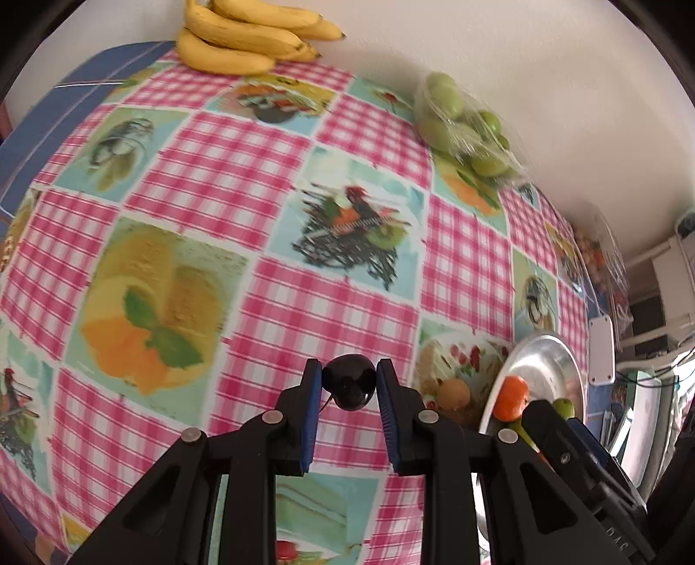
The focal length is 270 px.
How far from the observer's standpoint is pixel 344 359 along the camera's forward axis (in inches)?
4.89

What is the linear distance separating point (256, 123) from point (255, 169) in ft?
0.202

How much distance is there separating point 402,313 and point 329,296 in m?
0.056

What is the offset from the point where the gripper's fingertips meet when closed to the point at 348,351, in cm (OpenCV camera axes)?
(0.1, 0.0, 4.3)

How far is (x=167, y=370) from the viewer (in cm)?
13.1

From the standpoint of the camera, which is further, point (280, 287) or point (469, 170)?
point (469, 170)

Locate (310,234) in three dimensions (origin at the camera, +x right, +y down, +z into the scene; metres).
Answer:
(-0.026, -0.046, 0.188)

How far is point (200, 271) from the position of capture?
154mm

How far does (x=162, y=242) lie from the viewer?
0.148 meters

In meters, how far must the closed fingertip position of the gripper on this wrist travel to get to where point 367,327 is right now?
0.057

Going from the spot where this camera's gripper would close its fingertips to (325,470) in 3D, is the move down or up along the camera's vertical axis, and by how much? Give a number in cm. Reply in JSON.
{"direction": "down", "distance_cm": 7.5}

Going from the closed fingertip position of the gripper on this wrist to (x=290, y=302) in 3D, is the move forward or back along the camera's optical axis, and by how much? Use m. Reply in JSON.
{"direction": "forward", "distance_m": 0.039}

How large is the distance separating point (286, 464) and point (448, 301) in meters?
0.189

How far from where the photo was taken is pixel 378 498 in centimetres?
14.8

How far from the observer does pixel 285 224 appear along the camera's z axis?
18.3cm

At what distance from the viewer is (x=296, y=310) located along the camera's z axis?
0.558ft

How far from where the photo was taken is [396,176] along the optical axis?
234 millimetres

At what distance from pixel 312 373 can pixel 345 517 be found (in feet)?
0.411

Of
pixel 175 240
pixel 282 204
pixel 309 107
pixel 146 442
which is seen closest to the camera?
pixel 146 442

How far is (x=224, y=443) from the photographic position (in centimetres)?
6.5

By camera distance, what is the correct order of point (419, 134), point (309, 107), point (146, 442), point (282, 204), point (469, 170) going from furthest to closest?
point (469, 170), point (419, 134), point (309, 107), point (282, 204), point (146, 442)

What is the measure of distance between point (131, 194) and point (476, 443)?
0.836ft

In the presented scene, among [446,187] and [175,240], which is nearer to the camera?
[175,240]

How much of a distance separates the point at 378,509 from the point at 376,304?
152 millimetres

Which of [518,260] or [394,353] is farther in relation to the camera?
[518,260]

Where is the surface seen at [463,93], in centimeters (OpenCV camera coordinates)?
(15.5, -27.2, 24.9)

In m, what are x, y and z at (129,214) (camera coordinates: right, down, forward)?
(-0.161, -0.063, 0.142)
